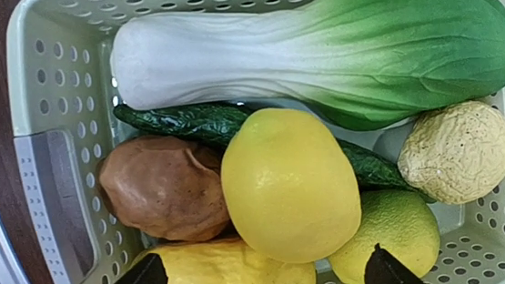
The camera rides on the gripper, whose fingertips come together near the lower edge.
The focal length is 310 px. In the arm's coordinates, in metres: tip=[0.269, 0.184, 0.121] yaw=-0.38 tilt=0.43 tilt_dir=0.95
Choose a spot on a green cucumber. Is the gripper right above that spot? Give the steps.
Green cucumber: at (207, 123)
Going straight down, the gripper lands at: (257, 237)
Error right in the image: about -0.022 m
Error up in the image: about 0.046 m
Image right, in the arm's axes = (cos(yaw), sin(yaw)) = (cos(-0.38), sin(-0.38)) = (0.929, -0.371)
Image up, in the arm's axes = (-sin(yaw), cos(yaw)) = (0.371, 0.929)
Move = error right * image right + error up * image up = -0.022 * (0.929, -0.371) + 0.046 * (0.371, 0.929) = (-0.003, 0.051) m
Goal = tip + move = (0.269, 0.184) + (-0.003, 0.051) = (0.266, 0.235) m
Length of the move = sqrt((-0.003)^2 + 0.051^2) = 0.051 m
Lined up (within 0.02 m)? 0.051 >= 0.02, so no
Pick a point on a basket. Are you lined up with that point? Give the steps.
Basket: at (65, 25)
Going straight down, the gripper lands at: (257, 237)
Error right in the image: about -0.099 m
Error up in the image: about 0.100 m
Image right, in the arm's axes = (cos(yaw), sin(yaw)) = (cos(-0.38), sin(-0.38)) = (0.929, -0.371)
Image up, in the arm's axes = (-sin(yaw), cos(yaw)) = (0.371, 0.929)
Move = error right * image right + error up * image up = -0.099 * (0.929, -0.371) + 0.100 * (0.371, 0.929) = (-0.055, 0.130) m
Goal = tip + move = (0.269, 0.184) + (-0.055, 0.130) = (0.214, 0.314) m
Length of the move = sqrt((-0.055)^2 + 0.130^2) = 0.141 m
Lined up (within 0.02 m)? 0.141 >= 0.02, so no
